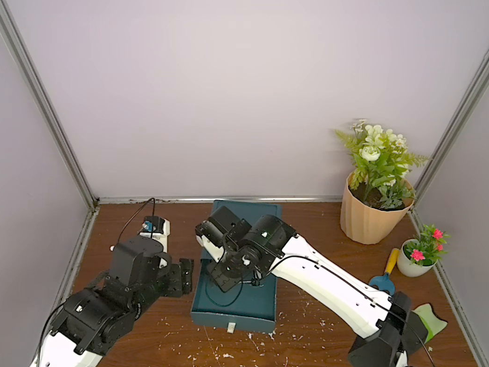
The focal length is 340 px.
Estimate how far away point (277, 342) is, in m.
0.897
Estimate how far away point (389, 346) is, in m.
0.462
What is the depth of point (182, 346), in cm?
89.7
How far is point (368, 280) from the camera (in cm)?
101.7
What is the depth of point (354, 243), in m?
1.111
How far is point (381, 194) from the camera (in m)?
1.026
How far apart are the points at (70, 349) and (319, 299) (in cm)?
35.9
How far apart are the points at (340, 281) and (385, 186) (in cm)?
62.1
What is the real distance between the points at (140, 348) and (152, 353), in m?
0.040
